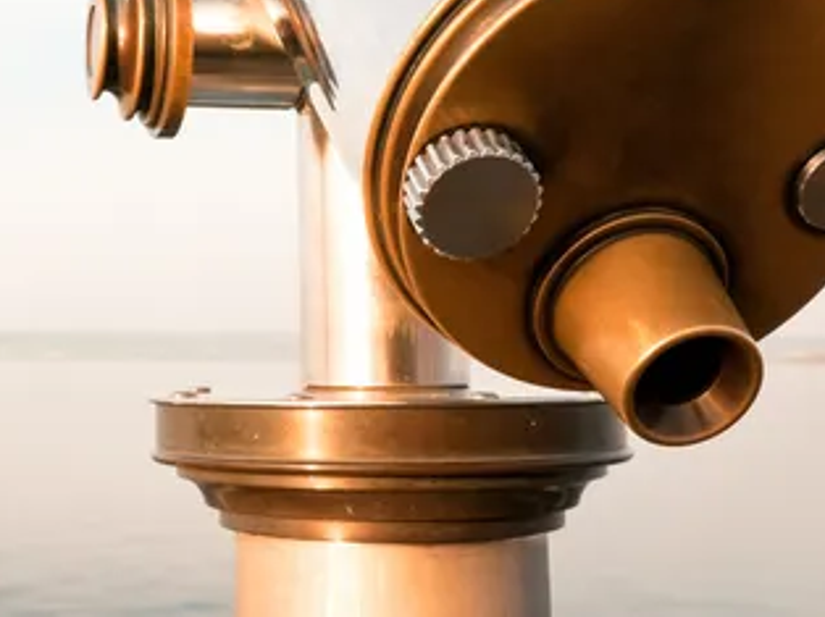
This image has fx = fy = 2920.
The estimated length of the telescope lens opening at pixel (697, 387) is 5.2 cm.
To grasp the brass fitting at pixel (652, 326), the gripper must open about 6.6 cm.
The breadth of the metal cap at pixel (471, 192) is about 5.1 cm.
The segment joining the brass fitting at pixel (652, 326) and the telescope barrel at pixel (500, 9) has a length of 12.8 cm.
